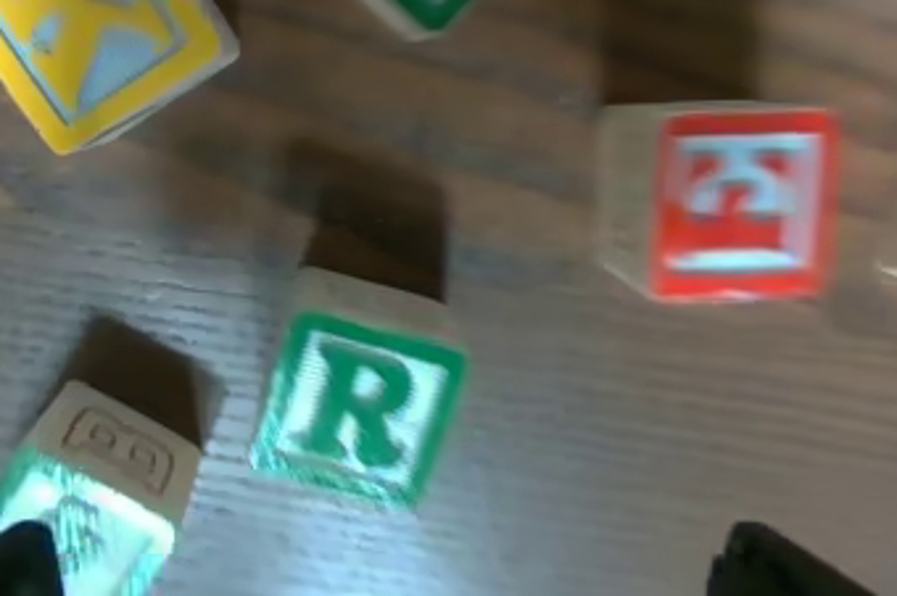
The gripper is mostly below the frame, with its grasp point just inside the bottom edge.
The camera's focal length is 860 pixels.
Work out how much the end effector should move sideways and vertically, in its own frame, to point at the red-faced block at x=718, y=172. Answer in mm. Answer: right: 54; up: 27
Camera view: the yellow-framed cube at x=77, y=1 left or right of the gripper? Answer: left
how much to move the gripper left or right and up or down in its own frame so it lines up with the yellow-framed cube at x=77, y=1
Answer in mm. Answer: left: 43; up: 53
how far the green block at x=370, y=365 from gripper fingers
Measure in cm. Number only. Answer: 4.6
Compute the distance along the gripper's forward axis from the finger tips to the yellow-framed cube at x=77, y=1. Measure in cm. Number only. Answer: 5.6
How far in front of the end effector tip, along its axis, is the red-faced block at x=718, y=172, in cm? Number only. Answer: 5.7
